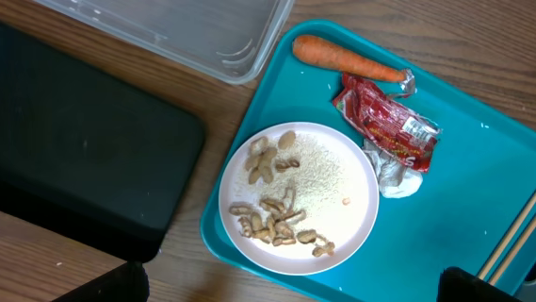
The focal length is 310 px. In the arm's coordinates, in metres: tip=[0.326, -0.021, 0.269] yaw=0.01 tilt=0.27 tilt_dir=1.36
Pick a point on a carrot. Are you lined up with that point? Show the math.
Carrot: at (316, 51)
Where the gripper would land: (279, 155)
Error right in the image ~ 0.039 m
Error up in the image ~ 0.111 m
Image right, in the arm's axes = (cos(yaw), sin(yaw)) = (cos(0.01), sin(0.01)) = (1.000, 0.010)
Image up, in the arm's axes = (-sin(yaw), cos(yaw)) = (-0.010, 1.000)
Move = error right * image right + error up * image up = 0.039 * (1.000, 0.010) + 0.111 * (-0.010, 1.000) = (0.038, 0.111) m
New position = tip + move = (0.326, -0.021) + (0.038, 0.111) = (0.364, 0.090) m
Length of the move = sqrt(0.038**2 + 0.111**2) = 0.117 m
Lined up (within 0.02 m)? 0.117 >= 0.02, so no
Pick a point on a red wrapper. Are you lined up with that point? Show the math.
Red wrapper: at (388, 123)
Where the gripper would land: (279, 155)
Error right in the image ~ 0.123 m
Error up in the image ~ 0.038 m
Image right, in the arm's axes = (cos(yaw), sin(yaw)) = (cos(0.01), sin(0.01)) = (1.000, 0.010)
Image up, in the arm's axes = (-sin(yaw), cos(yaw)) = (-0.010, 1.000)
Move = error right * image right + error up * image up = 0.123 * (1.000, 0.010) + 0.038 * (-0.010, 1.000) = (0.123, 0.039) m
New position = tip + move = (0.326, -0.021) + (0.123, 0.039) = (0.449, 0.018) m
Length of the move = sqrt(0.123**2 + 0.039**2) = 0.129 m
Lined up (within 0.02 m)? 0.129 >= 0.02, so no
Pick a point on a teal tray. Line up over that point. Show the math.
Teal tray: at (440, 227)
Where the gripper would land: (279, 155)
Error right in the image ~ 0.208 m
Error up in the image ~ -0.096 m
Image right, in the arm's axes = (cos(yaw), sin(yaw)) = (cos(0.01), sin(0.01)) = (1.000, 0.010)
Image up, in the arm's axes = (-sin(yaw), cos(yaw)) = (-0.010, 1.000)
Move = error right * image right + error up * image up = 0.208 * (1.000, 0.010) + (-0.096) * (-0.010, 1.000) = (0.209, -0.094) m
New position = tip + move = (0.326, -0.021) + (0.209, -0.094) = (0.535, -0.115) m
Length of the move = sqrt(0.209**2 + (-0.094)**2) = 0.229 m
Lined up to begin with (within 0.02 m)? 0.229 >= 0.02, so no
